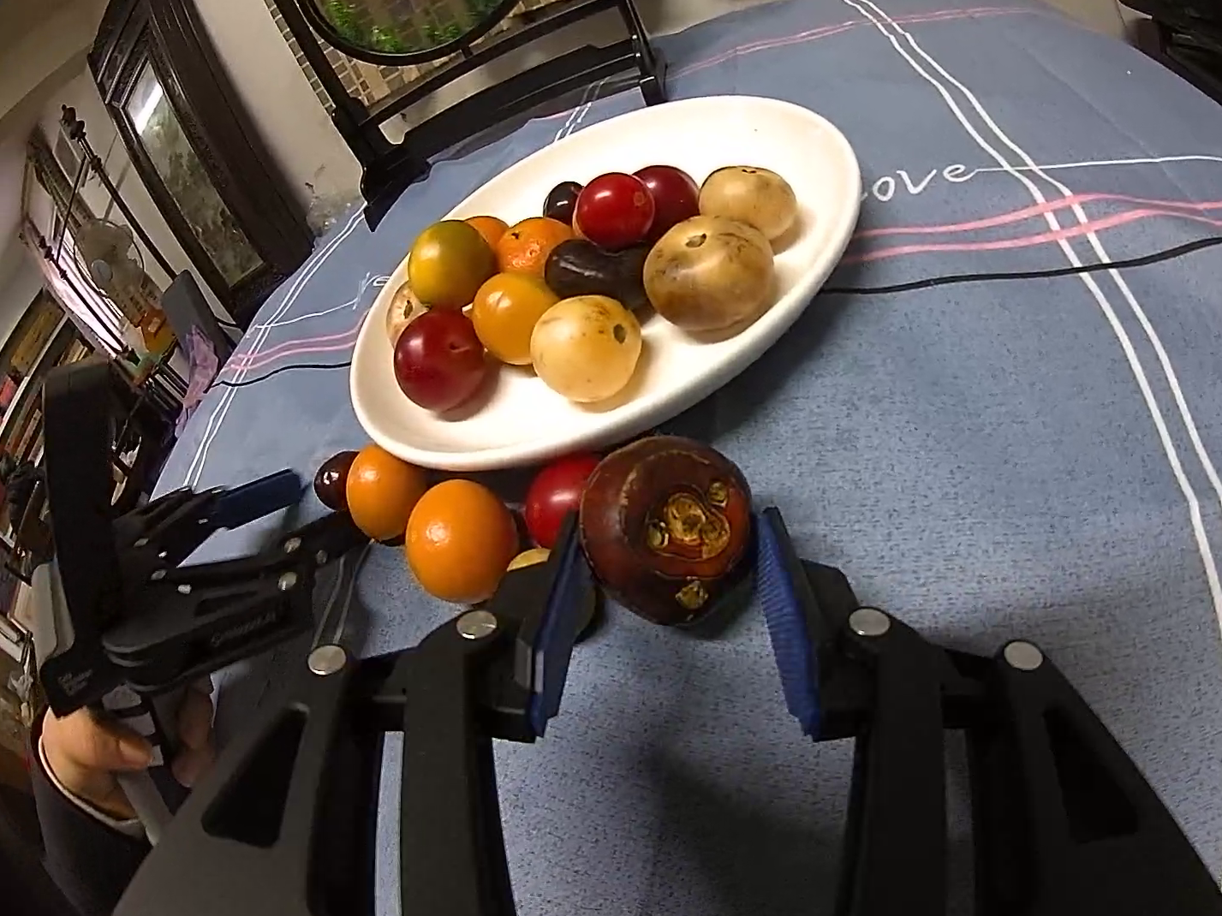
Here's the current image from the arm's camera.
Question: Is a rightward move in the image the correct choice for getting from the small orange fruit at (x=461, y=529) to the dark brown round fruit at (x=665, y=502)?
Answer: Yes

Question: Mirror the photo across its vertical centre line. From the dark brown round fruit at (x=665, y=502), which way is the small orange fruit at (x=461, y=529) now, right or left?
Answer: Right

